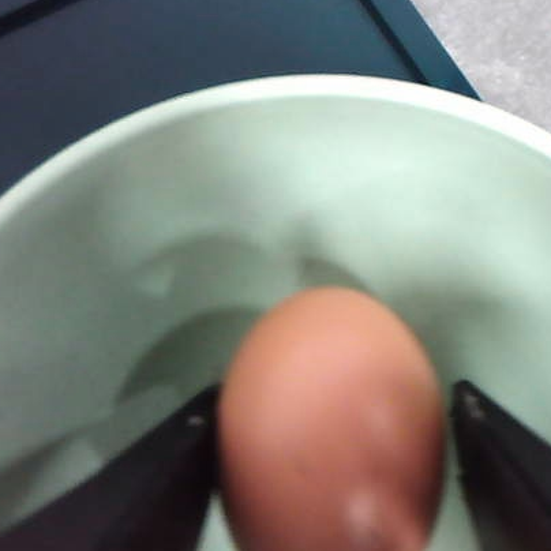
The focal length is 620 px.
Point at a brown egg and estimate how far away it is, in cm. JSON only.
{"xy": [332, 404], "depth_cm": 10.2}
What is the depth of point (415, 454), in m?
0.105
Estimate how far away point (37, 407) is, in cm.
11.1
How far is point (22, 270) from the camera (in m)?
0.099
